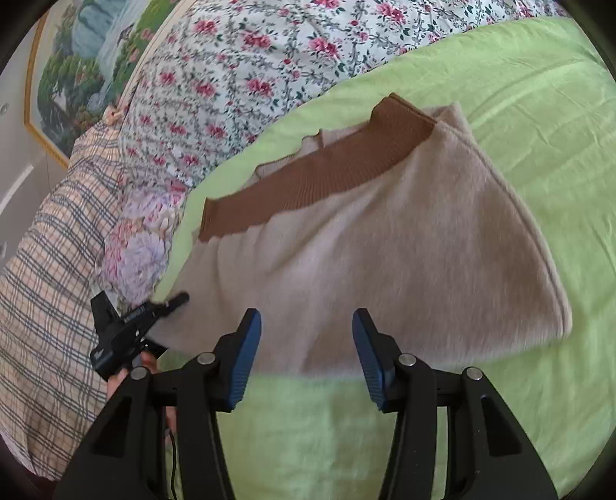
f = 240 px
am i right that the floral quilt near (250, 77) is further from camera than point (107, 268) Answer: no
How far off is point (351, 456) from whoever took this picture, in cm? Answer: approx. 11.3 cm
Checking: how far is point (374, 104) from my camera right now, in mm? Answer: approx. 281 mm
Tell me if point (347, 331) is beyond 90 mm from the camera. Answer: yes
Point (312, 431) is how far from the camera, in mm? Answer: approx. 138 mm
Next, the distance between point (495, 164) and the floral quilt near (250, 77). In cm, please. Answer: approx. 41.6 cm
